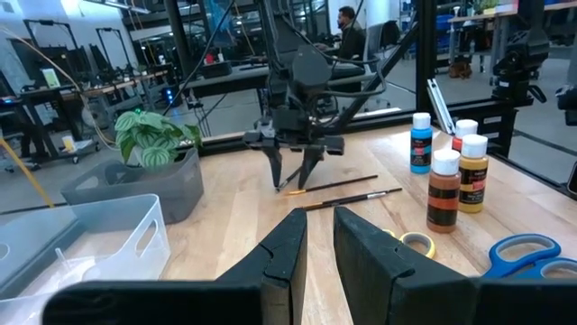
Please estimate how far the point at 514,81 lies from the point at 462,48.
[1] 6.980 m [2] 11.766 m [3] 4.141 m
3

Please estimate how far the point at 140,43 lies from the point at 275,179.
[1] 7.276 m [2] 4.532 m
2

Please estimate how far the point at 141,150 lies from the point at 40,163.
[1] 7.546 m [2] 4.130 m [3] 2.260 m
2

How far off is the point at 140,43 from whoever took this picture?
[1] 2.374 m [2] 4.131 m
2

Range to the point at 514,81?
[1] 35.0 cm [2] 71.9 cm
2

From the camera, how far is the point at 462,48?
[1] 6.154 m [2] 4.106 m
2

